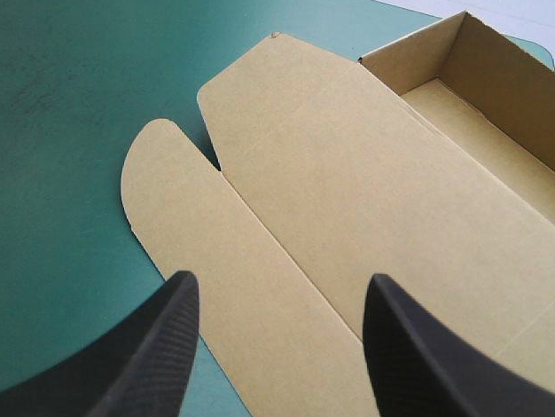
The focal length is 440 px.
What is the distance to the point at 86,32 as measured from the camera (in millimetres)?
555

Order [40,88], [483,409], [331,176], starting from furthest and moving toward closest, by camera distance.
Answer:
[40,88], [331,176], [483,409]

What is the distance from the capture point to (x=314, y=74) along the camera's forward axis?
44.6 centimetres

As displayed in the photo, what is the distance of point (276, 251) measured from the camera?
0.401 metres

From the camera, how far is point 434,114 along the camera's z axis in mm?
564

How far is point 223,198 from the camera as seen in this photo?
16.89 inches

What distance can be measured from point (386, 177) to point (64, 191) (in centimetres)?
30.6

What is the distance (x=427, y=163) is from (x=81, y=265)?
0.319m

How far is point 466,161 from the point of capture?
385mm

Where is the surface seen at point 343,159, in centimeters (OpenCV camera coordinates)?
(6.3, -4.7, 41.5)

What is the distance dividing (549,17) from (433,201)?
0.583 m

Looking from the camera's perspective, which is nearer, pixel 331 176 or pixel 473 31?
pixel 331 176

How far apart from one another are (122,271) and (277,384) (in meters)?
0.164

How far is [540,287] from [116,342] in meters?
0.350

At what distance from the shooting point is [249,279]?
0.403 metres

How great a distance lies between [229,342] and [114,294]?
106 millimetres

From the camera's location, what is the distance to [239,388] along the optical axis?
352mm

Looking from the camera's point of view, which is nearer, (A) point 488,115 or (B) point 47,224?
(B) point 47,224

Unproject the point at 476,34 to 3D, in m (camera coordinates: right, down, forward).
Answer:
(0.236, -0.207, 0.515)

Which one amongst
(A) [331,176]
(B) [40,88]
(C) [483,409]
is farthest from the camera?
(B) [40,88]

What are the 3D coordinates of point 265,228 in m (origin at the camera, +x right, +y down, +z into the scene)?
(-0.011, 0.019, 0.409)

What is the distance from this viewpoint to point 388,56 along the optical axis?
47.5 centimetres

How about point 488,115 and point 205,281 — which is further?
point 488,115
